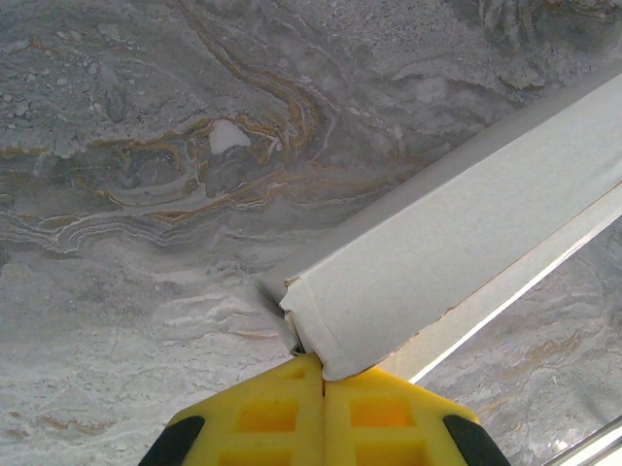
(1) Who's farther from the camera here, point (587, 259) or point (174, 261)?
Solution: point (587, 259)
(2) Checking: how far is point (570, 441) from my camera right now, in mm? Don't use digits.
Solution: two hundred ninety-one millimetres
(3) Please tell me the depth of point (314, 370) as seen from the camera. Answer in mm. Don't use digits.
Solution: eighty millimetres
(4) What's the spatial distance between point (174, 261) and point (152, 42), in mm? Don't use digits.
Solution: one hundred fifteen millimetres
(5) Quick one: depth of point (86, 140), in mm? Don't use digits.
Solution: one hundred ninety millimetres
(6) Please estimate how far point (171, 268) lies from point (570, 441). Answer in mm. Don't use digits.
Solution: three hundred twenty-one millimetres
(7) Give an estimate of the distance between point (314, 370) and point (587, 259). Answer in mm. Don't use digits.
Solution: two hundred ninety-four millimetres
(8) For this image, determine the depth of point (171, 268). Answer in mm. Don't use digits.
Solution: two hundred four millimetres
